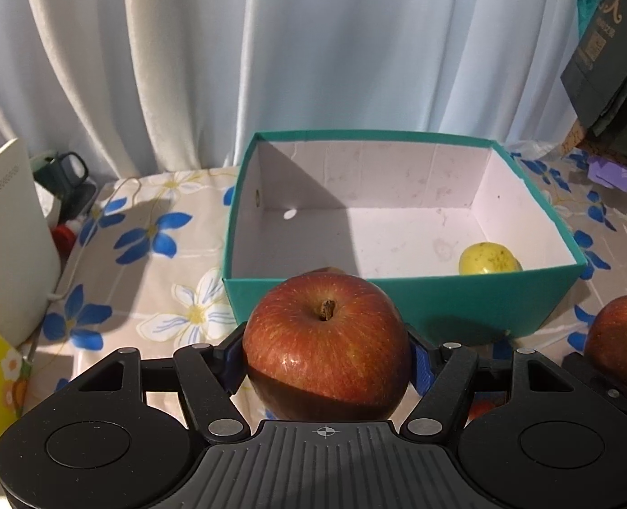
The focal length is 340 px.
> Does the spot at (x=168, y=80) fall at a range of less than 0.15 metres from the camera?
no
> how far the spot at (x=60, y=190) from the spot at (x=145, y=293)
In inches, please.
~10.2 inches
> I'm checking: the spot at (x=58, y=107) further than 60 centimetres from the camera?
no
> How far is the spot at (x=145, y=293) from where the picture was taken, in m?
~0.323 metres
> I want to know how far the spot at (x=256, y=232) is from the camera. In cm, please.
~35.4 centimetres
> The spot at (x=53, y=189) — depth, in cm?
~38.4 centimetres
